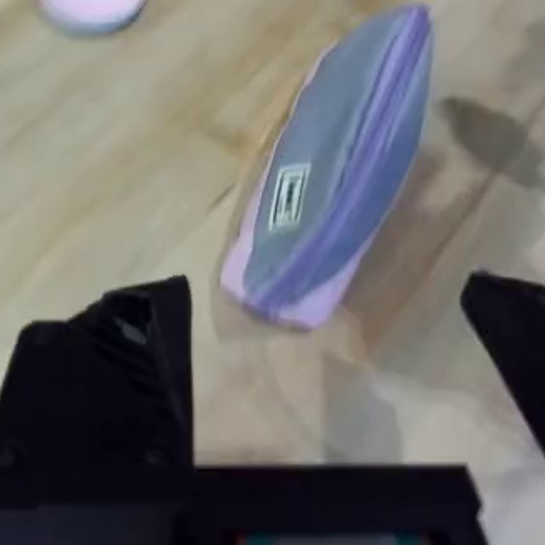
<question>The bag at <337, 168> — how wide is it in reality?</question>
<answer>3.1 inches</answer>
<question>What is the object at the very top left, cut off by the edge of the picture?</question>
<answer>A pale pinkish rounded object</answer>
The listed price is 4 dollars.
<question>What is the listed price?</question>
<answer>4 dollars</answer>
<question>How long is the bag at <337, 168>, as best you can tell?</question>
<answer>8.2 inches</answer>
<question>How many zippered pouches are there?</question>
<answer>One</answer>
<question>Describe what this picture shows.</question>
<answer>A gray and purple zippered pouch lies on a wood-patterned surface between the black jaws of a gripper, with part of a pale rounded object at the top left.</answer>
